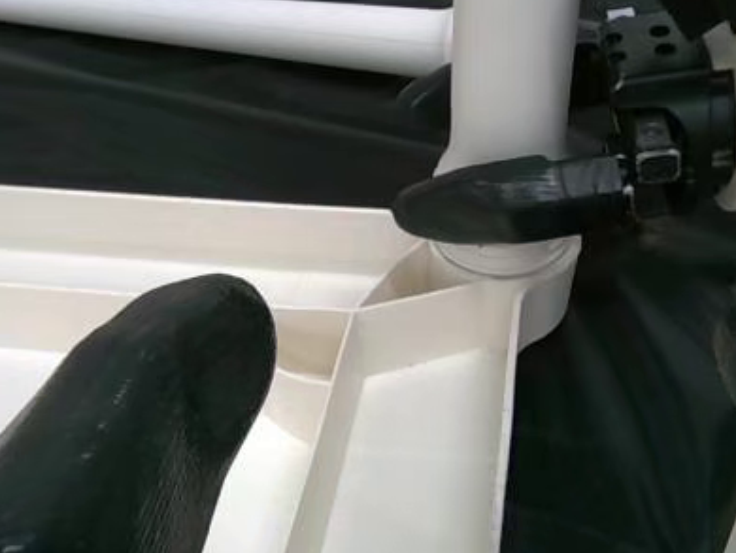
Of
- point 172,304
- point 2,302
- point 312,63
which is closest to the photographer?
point 172,304

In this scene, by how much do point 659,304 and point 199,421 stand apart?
0.246 metres

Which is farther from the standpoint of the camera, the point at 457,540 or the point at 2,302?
the point at 2,302

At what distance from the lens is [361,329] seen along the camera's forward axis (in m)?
0.253

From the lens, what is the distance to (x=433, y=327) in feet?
0.856

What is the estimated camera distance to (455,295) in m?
0.260

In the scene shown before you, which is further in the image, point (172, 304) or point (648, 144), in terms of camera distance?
point (648, 144)

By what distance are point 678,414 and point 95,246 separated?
237 millimetres

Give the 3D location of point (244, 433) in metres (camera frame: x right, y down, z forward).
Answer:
(-0.015, 0.019, 0.094)

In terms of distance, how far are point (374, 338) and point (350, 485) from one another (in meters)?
0.050

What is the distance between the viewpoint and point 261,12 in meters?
0.437

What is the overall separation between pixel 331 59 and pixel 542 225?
0.231 meters

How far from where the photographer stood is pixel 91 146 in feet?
1.267

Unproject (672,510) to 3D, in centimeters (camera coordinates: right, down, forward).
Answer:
(9.6, 7.4, 23.3)

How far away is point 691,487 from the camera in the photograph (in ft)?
0.788

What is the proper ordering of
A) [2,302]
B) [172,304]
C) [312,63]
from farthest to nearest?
[312,63]
[2,302]
[172,304]

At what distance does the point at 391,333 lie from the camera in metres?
0.258

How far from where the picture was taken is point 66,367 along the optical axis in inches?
2.94

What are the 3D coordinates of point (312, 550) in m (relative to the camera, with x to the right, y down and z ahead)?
(-0.014, 0.073, 0.207)

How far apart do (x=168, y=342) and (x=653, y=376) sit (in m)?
0.226

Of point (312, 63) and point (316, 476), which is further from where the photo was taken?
point (312, 63)

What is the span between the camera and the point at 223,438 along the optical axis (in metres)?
0.088
